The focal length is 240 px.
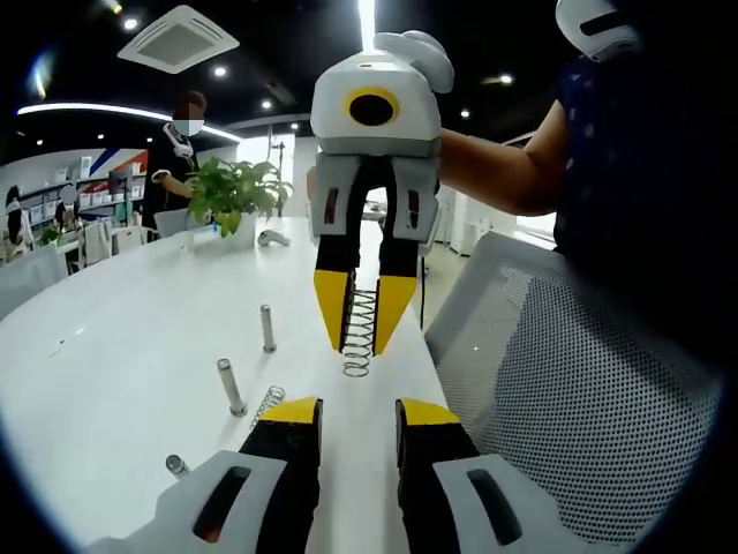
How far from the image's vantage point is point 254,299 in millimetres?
396

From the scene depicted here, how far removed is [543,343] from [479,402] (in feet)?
0.285

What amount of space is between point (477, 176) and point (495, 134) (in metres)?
4.951

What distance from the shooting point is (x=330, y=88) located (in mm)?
94

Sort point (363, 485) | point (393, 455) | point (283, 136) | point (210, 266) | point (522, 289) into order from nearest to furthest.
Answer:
point (363, 485) < point (393, 455) < point (522, 289) < point (210, 266) < point (283, 136)

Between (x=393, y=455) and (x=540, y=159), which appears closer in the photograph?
(x=393, y=455)

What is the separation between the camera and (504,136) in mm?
3462

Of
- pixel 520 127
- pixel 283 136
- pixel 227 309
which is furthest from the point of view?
pixel 283 136

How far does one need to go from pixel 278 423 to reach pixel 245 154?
5.736m

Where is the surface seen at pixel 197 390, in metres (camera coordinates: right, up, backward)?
(-0.165, -0.104, -0.185)

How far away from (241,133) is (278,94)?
5.094 feet

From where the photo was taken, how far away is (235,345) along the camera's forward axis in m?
0.267

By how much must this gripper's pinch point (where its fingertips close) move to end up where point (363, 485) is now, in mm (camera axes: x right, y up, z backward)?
(-4, -79, -12)

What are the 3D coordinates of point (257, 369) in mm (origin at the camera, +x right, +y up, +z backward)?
(-114, -89, -232)

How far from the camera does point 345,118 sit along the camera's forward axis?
0.111 meters

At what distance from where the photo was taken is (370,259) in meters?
0.716

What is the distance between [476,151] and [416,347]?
256 mm

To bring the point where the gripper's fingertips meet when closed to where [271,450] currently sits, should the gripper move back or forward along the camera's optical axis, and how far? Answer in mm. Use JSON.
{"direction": "back", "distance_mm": 53}

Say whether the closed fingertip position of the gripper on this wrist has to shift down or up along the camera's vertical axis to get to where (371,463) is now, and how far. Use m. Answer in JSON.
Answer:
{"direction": "down", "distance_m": 0.073}

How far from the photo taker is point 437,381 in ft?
0.790

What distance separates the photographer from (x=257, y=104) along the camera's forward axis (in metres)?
3.178

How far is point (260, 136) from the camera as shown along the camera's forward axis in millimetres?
4198

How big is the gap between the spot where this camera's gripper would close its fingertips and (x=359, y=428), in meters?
0.088

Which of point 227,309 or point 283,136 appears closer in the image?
point 227,309

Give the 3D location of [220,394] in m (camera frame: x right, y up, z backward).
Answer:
(-0.138, -0.104, -0.188)

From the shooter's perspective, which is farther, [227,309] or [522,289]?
[227,309]

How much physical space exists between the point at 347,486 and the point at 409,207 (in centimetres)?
19.0
